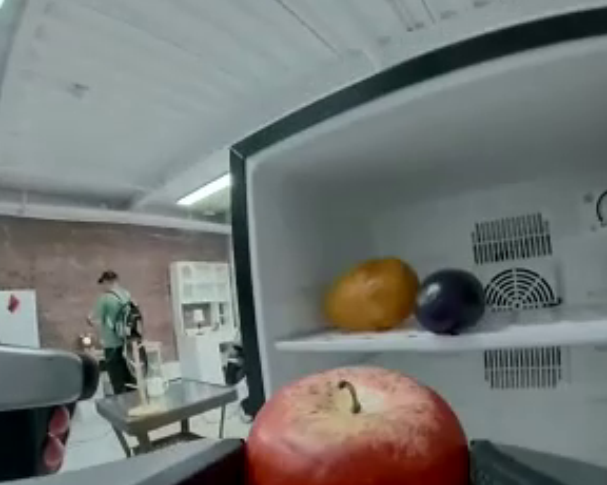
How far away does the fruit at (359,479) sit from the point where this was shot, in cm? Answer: About 6.2 centimetres.
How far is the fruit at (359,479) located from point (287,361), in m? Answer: Roughly 0.202 metres in a straight line.
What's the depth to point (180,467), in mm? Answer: Around 66 millimetres.
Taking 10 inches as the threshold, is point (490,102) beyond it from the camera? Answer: no
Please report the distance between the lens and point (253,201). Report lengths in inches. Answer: The camera is 10.6 inches from point (253,201).
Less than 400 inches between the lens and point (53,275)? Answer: yes
